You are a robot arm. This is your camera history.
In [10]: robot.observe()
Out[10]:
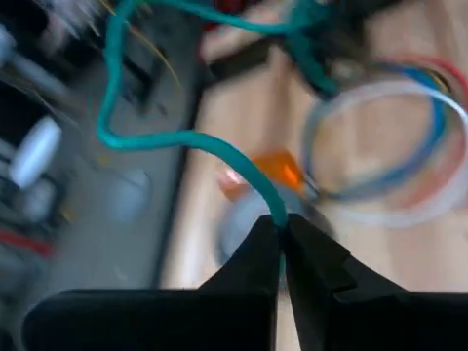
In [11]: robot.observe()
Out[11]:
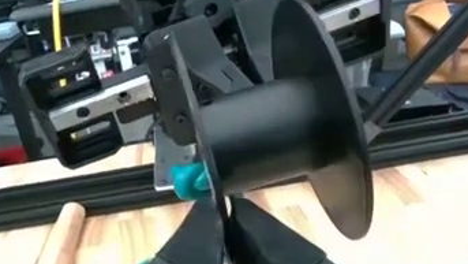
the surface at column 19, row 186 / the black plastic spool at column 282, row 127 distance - 0.53 m.
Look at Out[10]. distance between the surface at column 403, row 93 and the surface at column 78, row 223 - 2.99 m.
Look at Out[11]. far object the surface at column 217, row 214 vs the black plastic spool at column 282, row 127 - The black plastic spool at column 282, row 127.
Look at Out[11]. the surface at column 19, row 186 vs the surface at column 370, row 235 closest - The surface at column 370, row 235.
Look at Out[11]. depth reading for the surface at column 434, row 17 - 1.42 m.
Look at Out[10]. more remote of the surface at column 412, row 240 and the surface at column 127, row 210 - The surface at column 127, row 210.
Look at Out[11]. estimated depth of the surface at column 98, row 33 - 0.88 m.
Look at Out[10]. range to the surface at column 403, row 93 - 0.36 m.
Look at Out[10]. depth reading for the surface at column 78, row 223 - 2.85 m.
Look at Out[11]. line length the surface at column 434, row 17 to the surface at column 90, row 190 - 1.24 m.
